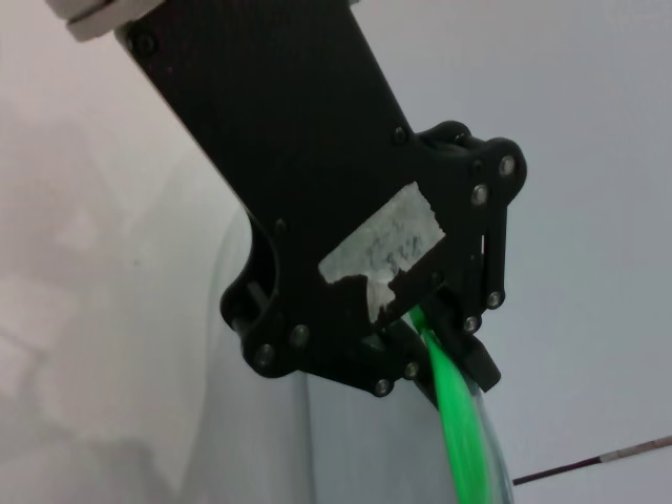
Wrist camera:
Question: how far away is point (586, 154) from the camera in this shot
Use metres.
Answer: roughly 0.419 metres

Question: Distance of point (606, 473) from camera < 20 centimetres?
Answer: no

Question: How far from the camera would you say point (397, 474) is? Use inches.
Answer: roughly 17.0 inches

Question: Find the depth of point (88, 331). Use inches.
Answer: roughly 11.7 inches

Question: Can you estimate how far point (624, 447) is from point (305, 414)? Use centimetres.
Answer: roughly 19.0 centimetres

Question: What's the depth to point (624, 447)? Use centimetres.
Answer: roughly 37.9 centimetres

